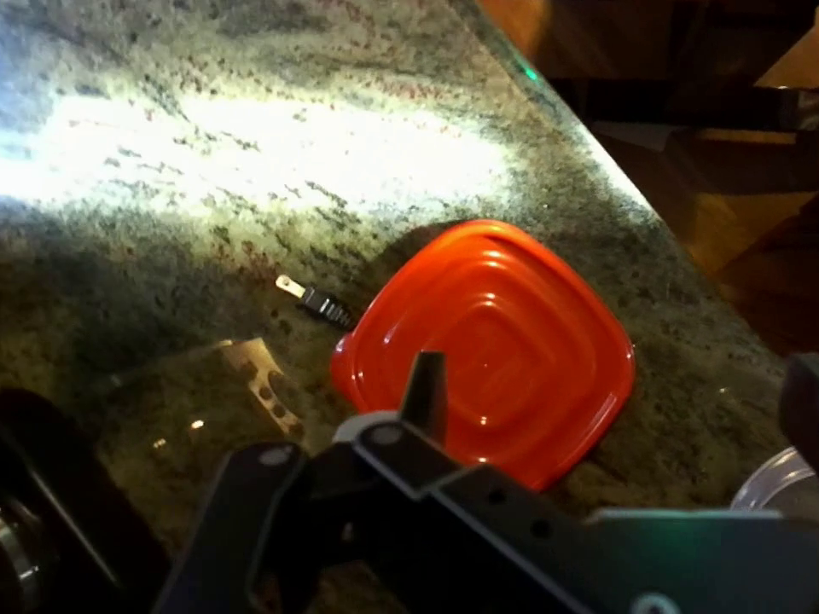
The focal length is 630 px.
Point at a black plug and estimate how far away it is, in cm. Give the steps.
Location: (322, 305)
Endpoints: (276, 285), (353, 320)
Span in pixels = sqrt((353 - 276)^2 + (320 - 285)^2) = 85 px
Actual span ≈ 5.1 cm
Depth = focal length * actual span / span in pixels = 630 * 5.1 / 85 = 37.8 cm
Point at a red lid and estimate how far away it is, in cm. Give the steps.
Location: (498, 341)
Endpoints: (390, 279), (594, 444)
Span in pixels = sqrt((594 - 390)^2 + (444 - 279)^2) = 262 px
Actual span ≈ 15.7 cm
Depth = focal length * actual span / span in pixels = 630 * 15.7 / 262 = 37.8 cm
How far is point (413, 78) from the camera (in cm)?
38.3
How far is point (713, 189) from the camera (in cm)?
119.5
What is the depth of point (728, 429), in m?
0.372
